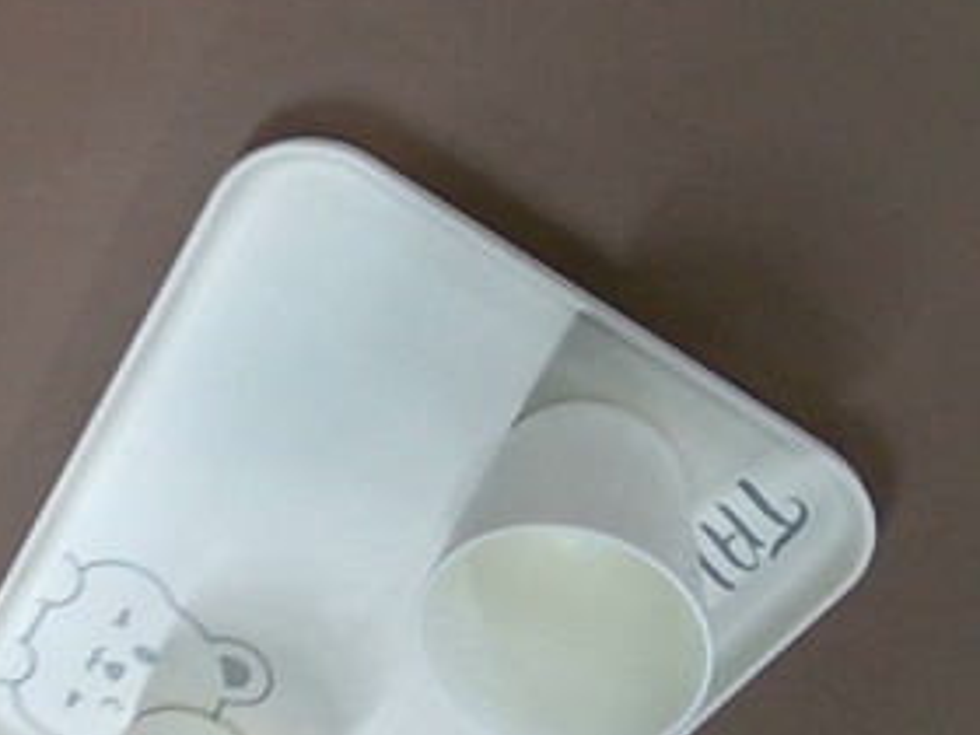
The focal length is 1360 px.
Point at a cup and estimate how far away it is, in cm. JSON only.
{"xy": [561, 617], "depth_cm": 37.0}
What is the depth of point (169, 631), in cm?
49.1
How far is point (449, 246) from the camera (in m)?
0.39
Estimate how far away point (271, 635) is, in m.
0.48
